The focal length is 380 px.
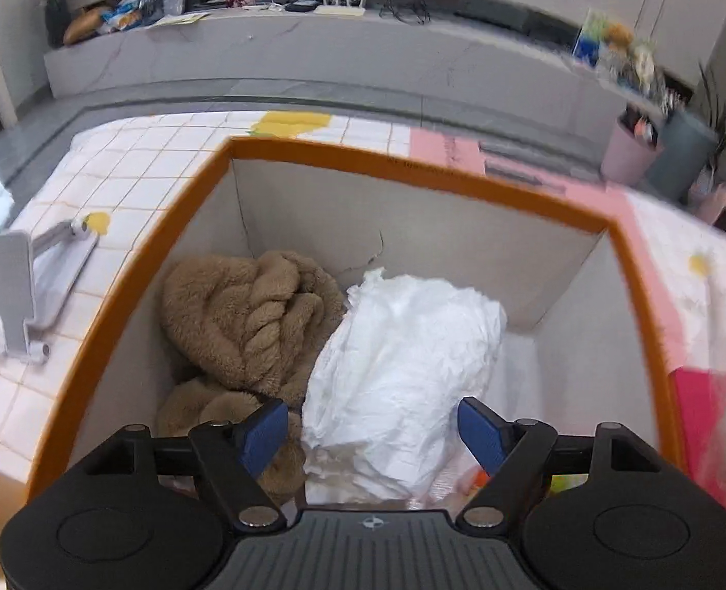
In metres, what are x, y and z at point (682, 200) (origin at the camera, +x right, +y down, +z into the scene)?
(1.527, -0.484, 1.327)

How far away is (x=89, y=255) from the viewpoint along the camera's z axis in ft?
0.90

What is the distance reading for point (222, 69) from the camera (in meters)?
1.42

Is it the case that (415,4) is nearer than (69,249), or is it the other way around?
(69,249)

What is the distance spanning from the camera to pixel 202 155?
36.6cm

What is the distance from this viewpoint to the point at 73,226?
0.898ft

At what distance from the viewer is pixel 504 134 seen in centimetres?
134.1

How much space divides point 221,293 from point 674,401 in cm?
21.7

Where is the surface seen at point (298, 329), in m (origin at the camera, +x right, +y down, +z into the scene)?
(-0.034, 0.018, 0.199)

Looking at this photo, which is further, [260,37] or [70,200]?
[260,37]

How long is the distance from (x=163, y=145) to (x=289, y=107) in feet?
3.49

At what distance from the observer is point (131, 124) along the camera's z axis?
0.41m

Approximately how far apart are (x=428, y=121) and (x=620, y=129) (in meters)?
0.73

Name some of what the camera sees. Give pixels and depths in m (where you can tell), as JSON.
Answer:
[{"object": "white checked tablecloth", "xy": [130, 161], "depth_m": 0.359}, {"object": "grey phone stand", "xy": [27, 289]}, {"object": "brown plush toy", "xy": [248, 315], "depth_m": 0.190}, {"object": "orange-rimmed box", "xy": [422, 174]}]

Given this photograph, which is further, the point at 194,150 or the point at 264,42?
the point at 264,42

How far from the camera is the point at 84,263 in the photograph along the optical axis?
268mm

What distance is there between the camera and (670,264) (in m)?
0.36

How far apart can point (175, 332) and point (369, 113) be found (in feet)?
4.38
